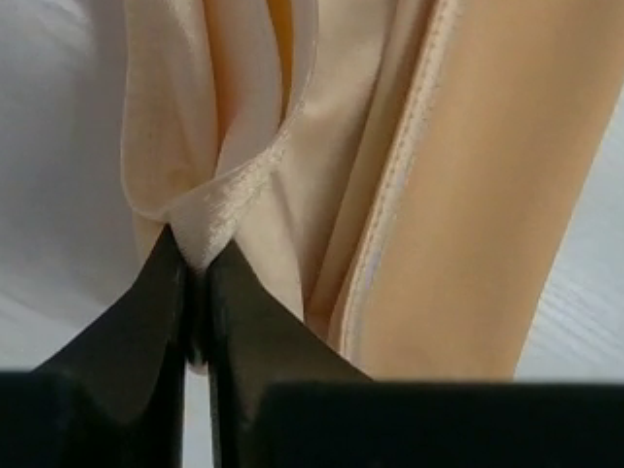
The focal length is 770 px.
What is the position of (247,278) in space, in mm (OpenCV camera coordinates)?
(-10, 7, 116)

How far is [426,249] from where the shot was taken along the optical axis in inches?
8.77

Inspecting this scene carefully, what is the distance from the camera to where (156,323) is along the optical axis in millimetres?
96

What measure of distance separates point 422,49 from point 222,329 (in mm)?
120

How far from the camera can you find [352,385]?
0.035 metres

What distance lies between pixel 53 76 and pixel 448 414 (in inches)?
5.89

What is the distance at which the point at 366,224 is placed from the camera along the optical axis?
0.674 feet

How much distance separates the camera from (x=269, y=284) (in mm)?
195

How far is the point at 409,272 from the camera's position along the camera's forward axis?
0.223 meters

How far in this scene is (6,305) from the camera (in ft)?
0.585

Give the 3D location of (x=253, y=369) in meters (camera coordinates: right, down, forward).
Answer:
(-0.006, 0.014, 0.082)

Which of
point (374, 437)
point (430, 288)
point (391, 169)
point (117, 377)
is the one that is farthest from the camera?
point (430, 288)

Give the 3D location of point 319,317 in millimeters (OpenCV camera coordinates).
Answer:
(2, 22, 214)

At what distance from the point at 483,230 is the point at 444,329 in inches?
1.26

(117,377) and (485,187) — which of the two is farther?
(485,187)

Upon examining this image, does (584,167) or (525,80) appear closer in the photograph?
(525,80)

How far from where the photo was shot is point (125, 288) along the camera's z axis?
0.624 ft

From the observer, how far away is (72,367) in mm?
80

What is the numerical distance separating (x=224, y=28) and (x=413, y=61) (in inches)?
2.72

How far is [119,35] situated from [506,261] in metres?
0.132

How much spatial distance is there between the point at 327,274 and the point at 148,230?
6.9cm

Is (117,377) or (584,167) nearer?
(117,377)

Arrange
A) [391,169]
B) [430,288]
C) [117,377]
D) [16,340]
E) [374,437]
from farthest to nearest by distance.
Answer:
[430,288] > [391,169] > [16,340] > [117,377] > [374,437]
